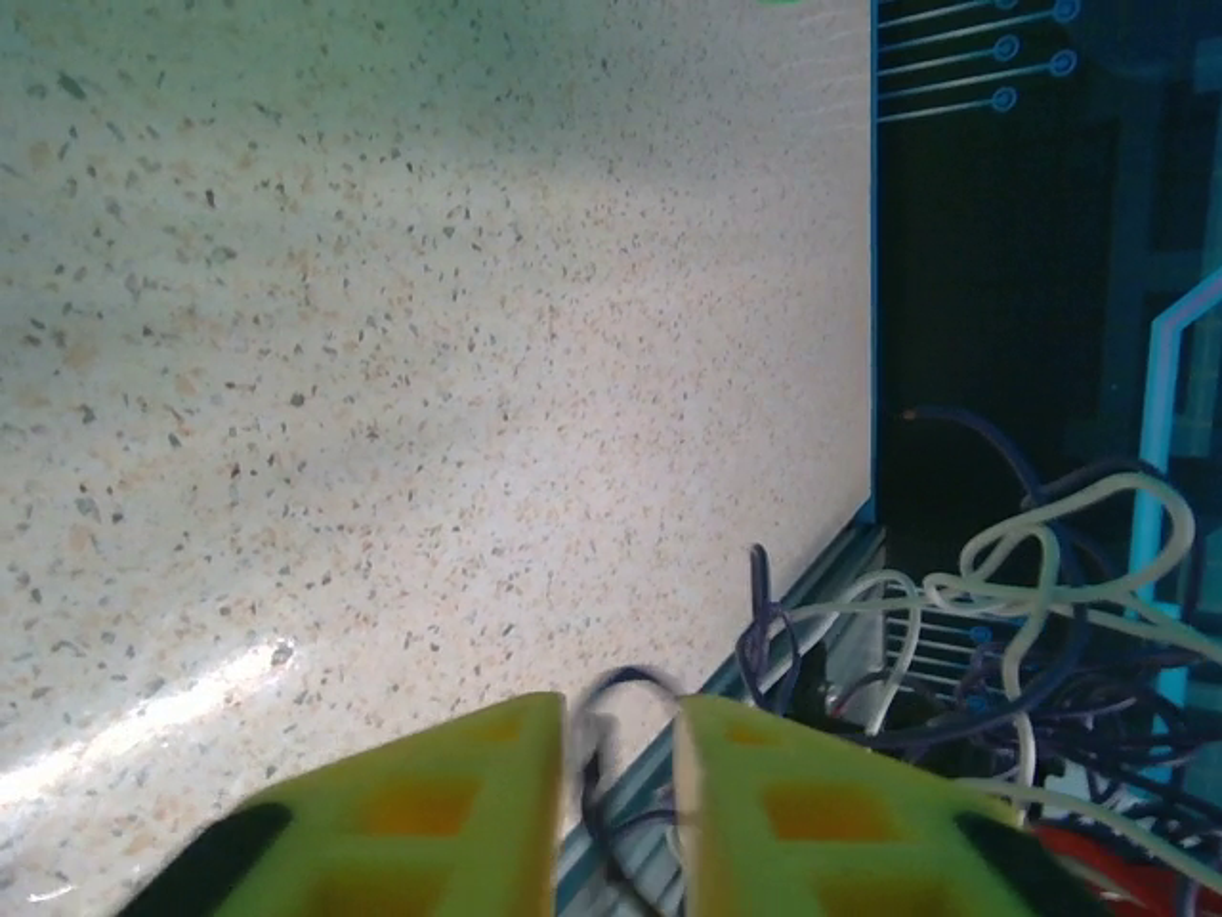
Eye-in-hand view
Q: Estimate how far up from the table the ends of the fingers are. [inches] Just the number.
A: 4.5
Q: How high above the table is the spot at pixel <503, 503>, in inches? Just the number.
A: 0.0
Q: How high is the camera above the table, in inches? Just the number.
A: 6.4
